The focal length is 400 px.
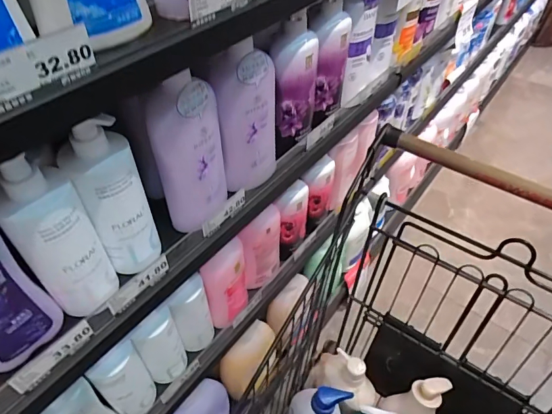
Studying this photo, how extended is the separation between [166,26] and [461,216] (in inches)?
62.76

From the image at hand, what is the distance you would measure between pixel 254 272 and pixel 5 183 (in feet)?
1.822

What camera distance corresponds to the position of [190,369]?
2.511 feet

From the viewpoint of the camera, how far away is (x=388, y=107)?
1.074 m

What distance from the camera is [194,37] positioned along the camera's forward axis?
1.276 ft

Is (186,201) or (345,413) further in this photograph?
(345,413)

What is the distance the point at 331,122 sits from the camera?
763 mm

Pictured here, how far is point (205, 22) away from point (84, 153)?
0.184m

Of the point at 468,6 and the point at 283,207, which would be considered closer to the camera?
the point at 283,207

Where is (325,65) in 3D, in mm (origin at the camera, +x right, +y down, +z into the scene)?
(84, -239, 683)

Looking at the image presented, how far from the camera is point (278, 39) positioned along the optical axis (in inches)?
23.44

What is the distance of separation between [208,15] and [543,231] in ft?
5.603

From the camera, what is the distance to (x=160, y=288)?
1.823 ft

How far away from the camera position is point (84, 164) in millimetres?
425

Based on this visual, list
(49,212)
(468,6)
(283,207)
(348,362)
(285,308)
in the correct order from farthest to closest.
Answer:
(468,6) → (285,308) → (283,207) → (348,362) → (49,212)

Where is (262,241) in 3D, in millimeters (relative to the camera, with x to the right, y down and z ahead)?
(-27, 68, 801)

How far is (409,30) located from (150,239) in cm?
75.7

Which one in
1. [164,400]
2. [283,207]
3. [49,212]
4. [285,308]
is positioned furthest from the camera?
[285,308]

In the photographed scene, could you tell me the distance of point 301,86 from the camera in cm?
64.2

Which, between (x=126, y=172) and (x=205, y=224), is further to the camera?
(x=205, y=224)

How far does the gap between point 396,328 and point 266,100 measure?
0.407 metres

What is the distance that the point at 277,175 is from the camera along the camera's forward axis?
691 millimetres

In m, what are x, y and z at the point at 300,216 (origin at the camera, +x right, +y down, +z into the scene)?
(0.053, 0.020, 0.887)
